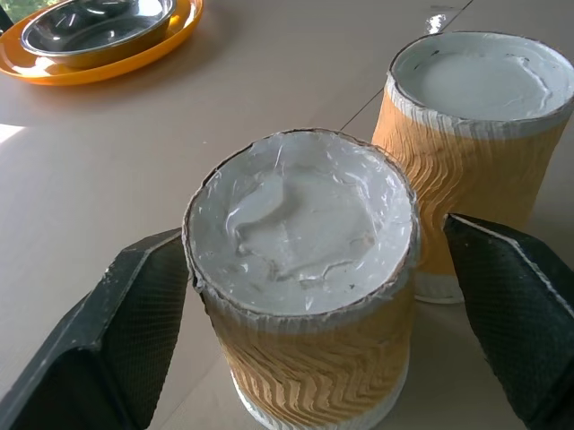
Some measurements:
Checking: how far is the upside-down paper cup near 305,286 from my camera right now?
(1) 7.6 cm (2) 35.2 cm (3) 16.3 cm
1
From the camera, how far is the spot at pixel 332,106?
(1) 24.9 cm (2) 42.4 cm
1
Less than 20 cm from the camera: is that where the spot at pixel 364,221 is?
(1) Yes (2) No
1
Which is closer to the camera if you compare the spot at pixel 386,216 and the spot at pixel 26,145?
(1) the spot at pixel 386,216 (2) the spot at pixel 26,145
1
Estimate the distance between the camera and the spot at pixel 29,273.
(1) 18.4 cm (2) 11.7 cm
1
Looking at this photo, what's the depth of the spot at pixel 545,264?
(1) 19.4 cm (2) 13.6 cm (3) 9.5 cm (4) 6.6 cm
4
Range to the spot at pixel 143,312?
(1) 23.2 cm (2) 12.6 cm (3) 6.8 cm
3
